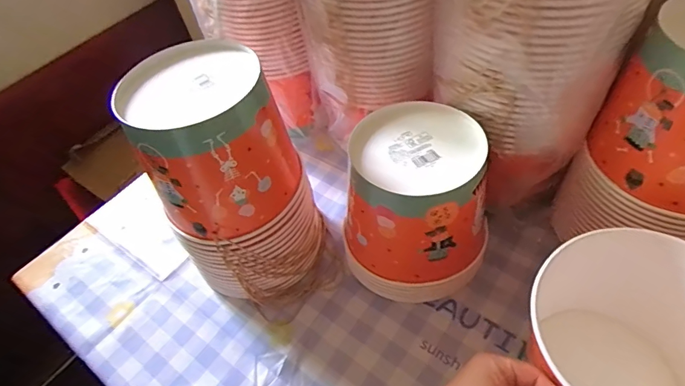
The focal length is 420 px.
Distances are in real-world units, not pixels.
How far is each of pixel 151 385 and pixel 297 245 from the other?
21.9 cm

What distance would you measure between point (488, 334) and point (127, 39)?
1000 millimetres

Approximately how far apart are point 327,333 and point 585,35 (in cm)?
37.7

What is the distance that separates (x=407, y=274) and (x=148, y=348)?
12.34 inches

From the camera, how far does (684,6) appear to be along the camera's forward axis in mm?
360

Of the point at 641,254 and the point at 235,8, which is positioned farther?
the point at 235,8

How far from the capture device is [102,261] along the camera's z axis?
1.863 feet

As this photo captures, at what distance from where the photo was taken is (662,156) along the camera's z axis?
1.191ft

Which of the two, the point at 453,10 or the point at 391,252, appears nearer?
the point at 453,10

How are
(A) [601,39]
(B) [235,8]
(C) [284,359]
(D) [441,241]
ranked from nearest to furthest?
(A) [601,39] < (D) [441,241] < (C) [284,359] < (B) [235,8]

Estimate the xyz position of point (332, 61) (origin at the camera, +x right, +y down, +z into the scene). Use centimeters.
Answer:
(-1.2, -14.9, 47.9)

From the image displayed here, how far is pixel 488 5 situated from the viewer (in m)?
0.342

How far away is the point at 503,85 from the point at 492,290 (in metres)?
0.236

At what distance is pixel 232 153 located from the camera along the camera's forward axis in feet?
1.183

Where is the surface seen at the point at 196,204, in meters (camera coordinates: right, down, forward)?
(-0.135, 0.010, 0.387)

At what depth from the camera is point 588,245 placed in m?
0.441

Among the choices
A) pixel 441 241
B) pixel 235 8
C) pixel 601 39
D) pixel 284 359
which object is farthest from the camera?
pixel 235 8

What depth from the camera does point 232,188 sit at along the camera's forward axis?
38.0 centimetres

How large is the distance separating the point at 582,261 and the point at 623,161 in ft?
0.368

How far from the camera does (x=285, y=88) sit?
0.594 m

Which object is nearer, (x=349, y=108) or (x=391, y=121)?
(x=391, y=121)

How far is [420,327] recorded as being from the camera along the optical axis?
1.545 ft

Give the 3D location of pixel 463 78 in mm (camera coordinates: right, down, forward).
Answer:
(118, -112, 418)
